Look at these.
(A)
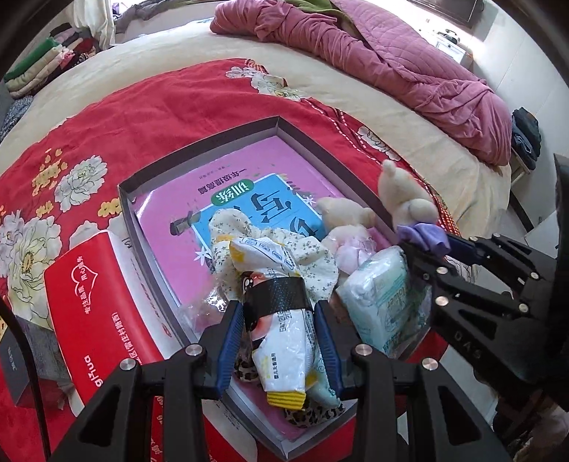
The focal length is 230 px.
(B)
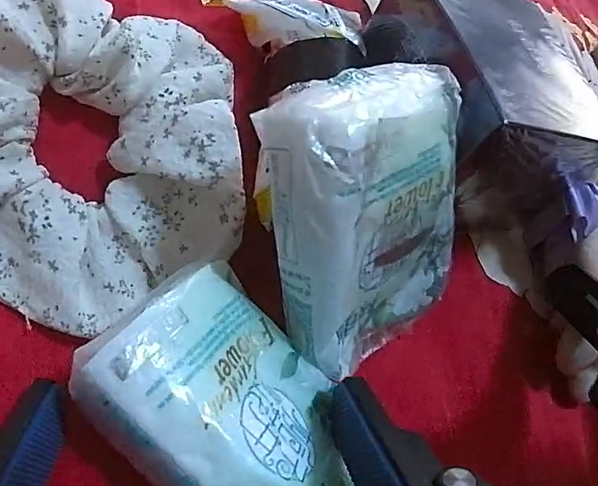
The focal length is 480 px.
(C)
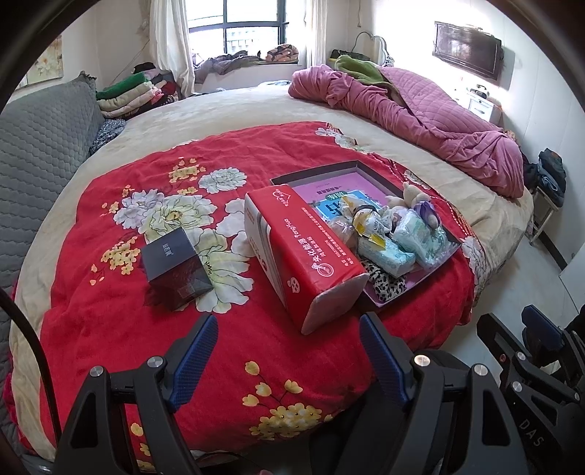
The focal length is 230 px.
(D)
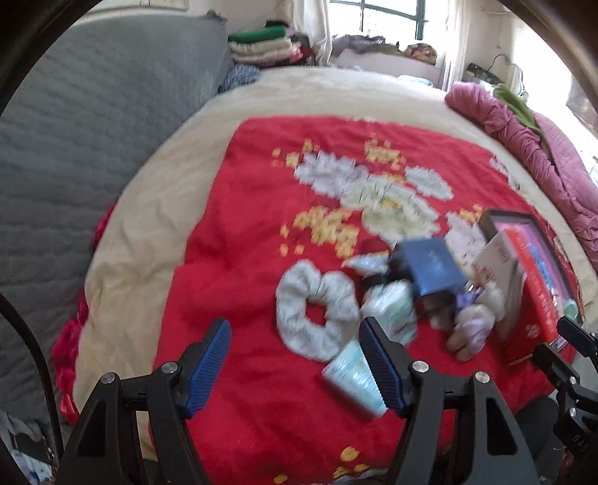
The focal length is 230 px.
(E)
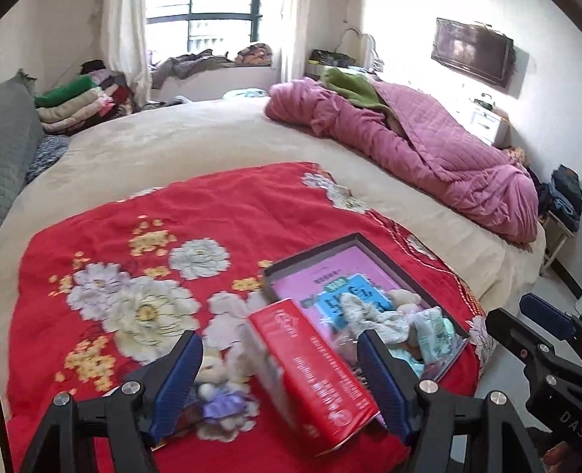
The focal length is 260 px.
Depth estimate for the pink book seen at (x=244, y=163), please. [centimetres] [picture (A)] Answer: Seen from the camera, the pink book seen at (x=244, y=163) lies at a depth of 26.8 cm.
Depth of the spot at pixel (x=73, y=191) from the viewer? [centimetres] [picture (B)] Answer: The spot at pixel (x=73, y=191) sits 12.3 cm from the camera.
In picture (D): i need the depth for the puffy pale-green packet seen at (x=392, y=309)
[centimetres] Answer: From the lens, the puffy pale-green packet seen at (x=392, y=309) is about 21.0 cm away.
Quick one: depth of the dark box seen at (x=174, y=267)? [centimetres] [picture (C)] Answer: The z-distance from the camera to the dark box seen at (x=174, y=267) is 24.8 cm.
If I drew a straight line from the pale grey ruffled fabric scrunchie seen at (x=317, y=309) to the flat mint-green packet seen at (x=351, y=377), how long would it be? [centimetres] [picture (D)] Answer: The distance of the pale grey ruffled fabric scrunchie seen at (x=317, y=309) from the flat mint-green packet seen at (x=351, y=377) is about 9.0 cm.
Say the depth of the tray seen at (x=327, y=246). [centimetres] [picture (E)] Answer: Along the camera's viewing axis, the tray seen at (x=327, y=246) is 49.3 cm out.
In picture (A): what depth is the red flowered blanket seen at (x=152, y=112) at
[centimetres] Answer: The red flowered blanket seen at (x=152, y=112) is at a depth of 32.3 cm.
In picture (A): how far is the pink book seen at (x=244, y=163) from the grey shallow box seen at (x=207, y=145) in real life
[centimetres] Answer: Measured point to point, the grey shallow box seen at (x=207, y=145) and the pink book seen at (x=244, y=163) are 5.2 cm apart.
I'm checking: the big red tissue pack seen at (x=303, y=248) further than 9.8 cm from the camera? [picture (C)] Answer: Yes.
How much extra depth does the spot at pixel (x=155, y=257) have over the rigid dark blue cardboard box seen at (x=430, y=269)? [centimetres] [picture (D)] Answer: The camera's distance to the spot at pixel (x=155, y=257) is greater than its distance to the rigid dark blue cardboard box seen at (x=430, y=269) by 8.1 cm.
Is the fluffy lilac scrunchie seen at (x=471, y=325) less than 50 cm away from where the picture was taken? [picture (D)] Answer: Yes.
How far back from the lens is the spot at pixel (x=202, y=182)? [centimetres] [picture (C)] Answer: The z-distance from the camera to the spot at pixel (x=202, y=182) is 47.4 cm.
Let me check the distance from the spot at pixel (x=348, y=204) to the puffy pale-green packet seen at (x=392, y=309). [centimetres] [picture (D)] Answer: Between the spot at pixel (x=348, y=204) and the puffy pale-green packet seen at (x=392, y=309), the distance is 22.1 cm.
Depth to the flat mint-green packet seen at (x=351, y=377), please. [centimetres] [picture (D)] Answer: The estimated depth of the flat mint-green packet seen at (x=351, y=377) from the camera is 19.2 cm.
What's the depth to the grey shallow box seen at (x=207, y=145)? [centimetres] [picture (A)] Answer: The grey shallow box seen at (x=207, y=145) has a depth from the camera of 25.3 cm.
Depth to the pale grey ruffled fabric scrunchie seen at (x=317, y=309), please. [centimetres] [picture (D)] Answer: From the look of it, the pale grey ruffled fabric scrunchie seen at (x=317, y=309) is 26.0 cm from the camera.
